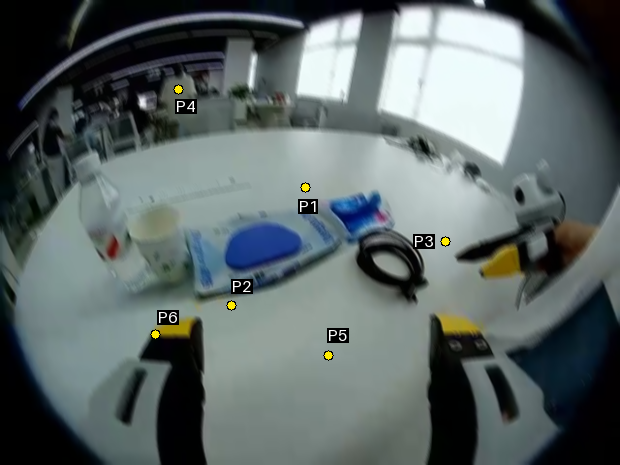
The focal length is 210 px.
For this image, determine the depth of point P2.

It's 20.5 centimeters away.

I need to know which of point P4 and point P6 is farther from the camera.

Point P4, it's more distant.

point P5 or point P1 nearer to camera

It looks like point P5 is nearer.

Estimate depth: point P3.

Depth: 37.2 centimeters.

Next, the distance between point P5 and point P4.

About 284.5 centimeters.

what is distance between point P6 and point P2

Straight line: 14.4 centimeters.

